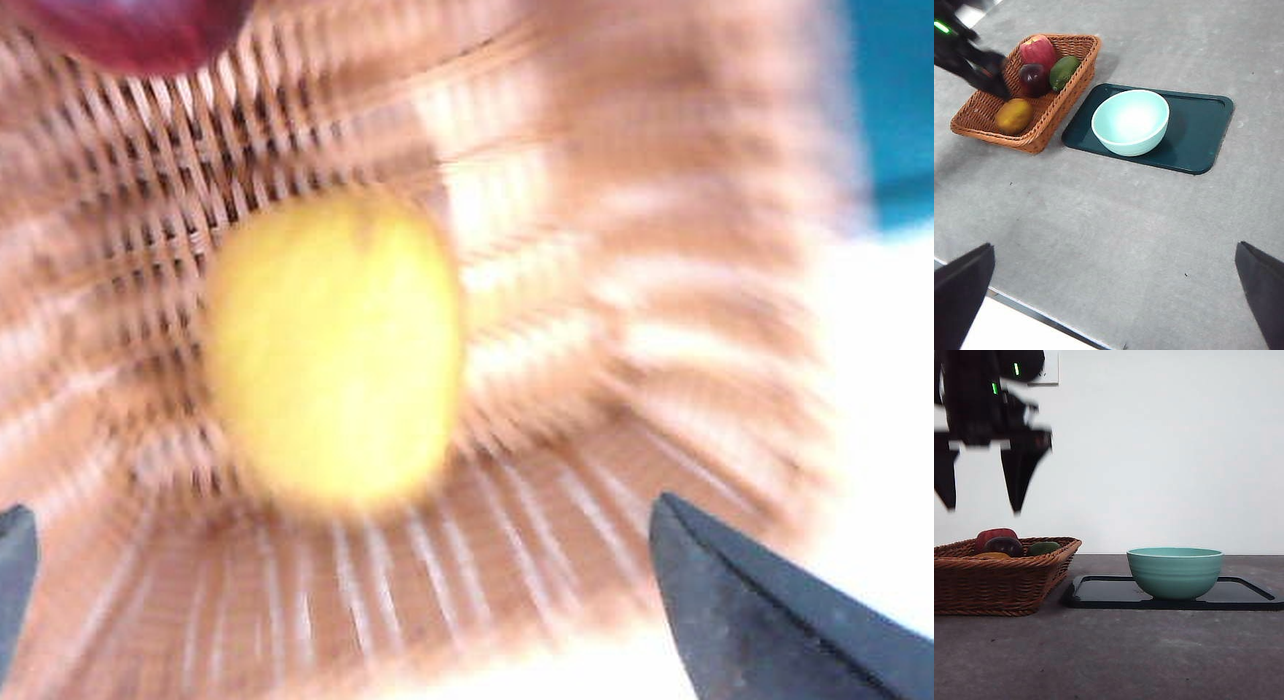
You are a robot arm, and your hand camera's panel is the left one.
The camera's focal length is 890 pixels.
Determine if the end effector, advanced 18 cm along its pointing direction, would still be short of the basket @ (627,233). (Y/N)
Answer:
N.
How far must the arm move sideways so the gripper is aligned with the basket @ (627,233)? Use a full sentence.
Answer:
Laterally, the basket @ (627,233) lies away from the gripper tips by 2.4 in to the right.
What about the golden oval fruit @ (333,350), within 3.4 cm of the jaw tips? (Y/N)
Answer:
N.
